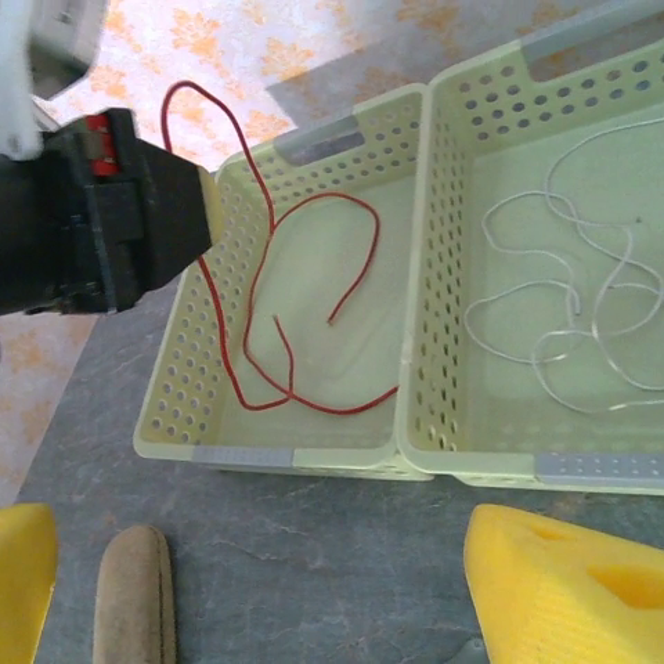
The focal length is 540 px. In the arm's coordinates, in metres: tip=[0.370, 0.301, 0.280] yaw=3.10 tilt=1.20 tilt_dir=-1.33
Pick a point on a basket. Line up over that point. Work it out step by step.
Basket: pixel (360, 155)
Spot straight below the gripper: (574, 661)
Offset right in the image ~ -0.040 m
Offset up in the image ~ 0.375 m
Image right, in the arm's axes = (cos(yaw), sin(yaw)) = (cos(3.10), sin(3.10)) = (-0.999, 0.042)
Image up, in the arm's axes = (-sin(yaw), cos(yaw)) = (-0.042, -0.999)
Move = offset right * image right + offset up * image up = -0.040 * (-0.999, 0.042) + 0.375 * (-0.042, -0.999) = (0.024, -0.376) m
Target = tip + move = (0.370, 0.301) + (0.024, -0.376) = (0.394, -0.075) m
Length of the move = sqrt(0.024**2 + (-0.376)**2) = 0.377 m
Already lined up (within 0.02 m)? 0.377 >= 0.02, so no
